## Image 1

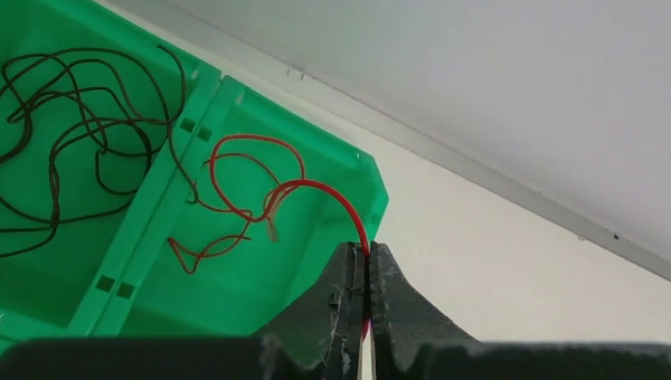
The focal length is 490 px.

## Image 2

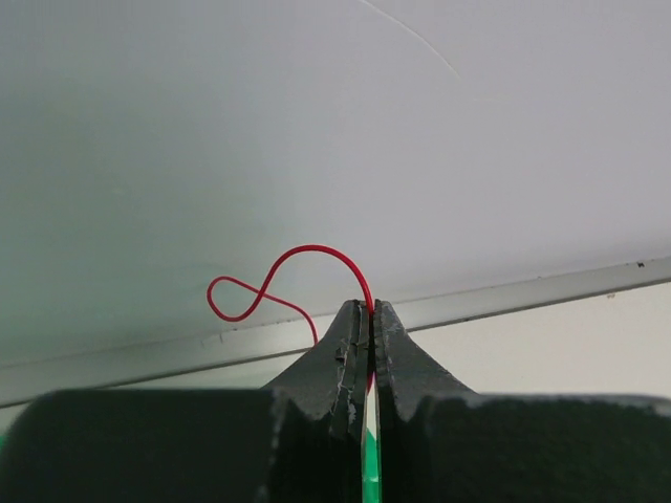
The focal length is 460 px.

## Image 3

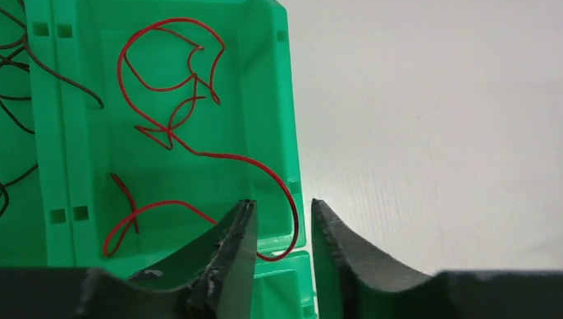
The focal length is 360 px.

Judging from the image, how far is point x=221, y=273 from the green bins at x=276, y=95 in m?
0.148 m

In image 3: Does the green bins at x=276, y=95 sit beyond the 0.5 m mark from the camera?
No

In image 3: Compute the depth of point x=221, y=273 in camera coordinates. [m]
0.072 m

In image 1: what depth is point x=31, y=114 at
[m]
0.296 m

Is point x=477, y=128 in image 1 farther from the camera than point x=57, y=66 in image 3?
Yes

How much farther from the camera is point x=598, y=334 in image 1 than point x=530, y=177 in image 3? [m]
0.092 m

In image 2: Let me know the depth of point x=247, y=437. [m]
0.031 m

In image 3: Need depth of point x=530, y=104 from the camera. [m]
0.378 m

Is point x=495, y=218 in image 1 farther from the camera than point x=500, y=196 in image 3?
Yes

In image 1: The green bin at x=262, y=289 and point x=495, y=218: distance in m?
0.224 m

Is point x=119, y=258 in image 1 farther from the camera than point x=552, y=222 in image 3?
No

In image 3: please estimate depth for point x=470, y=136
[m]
0.350 m

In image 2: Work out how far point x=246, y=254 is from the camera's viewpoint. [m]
0.240 m

